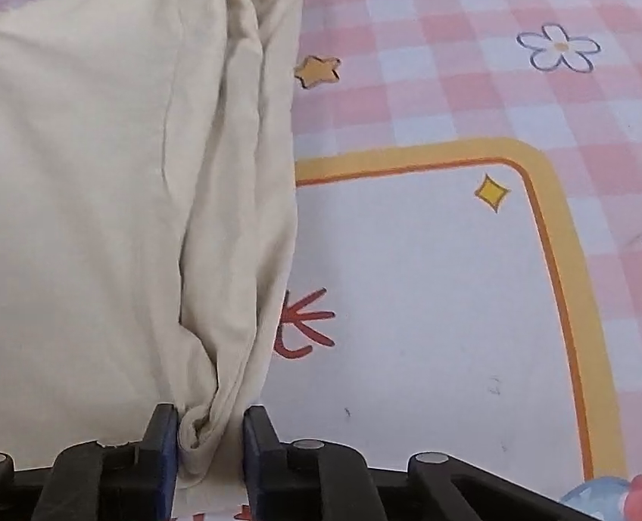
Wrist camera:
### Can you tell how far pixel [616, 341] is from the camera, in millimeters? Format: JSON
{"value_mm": 170}

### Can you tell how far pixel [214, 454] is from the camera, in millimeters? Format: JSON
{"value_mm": 138}

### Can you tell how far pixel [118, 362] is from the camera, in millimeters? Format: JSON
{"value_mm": 160}

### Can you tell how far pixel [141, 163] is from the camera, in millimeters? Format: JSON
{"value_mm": 206}

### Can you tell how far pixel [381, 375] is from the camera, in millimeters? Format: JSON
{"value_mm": 179}

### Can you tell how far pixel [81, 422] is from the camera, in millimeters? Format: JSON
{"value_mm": 152}

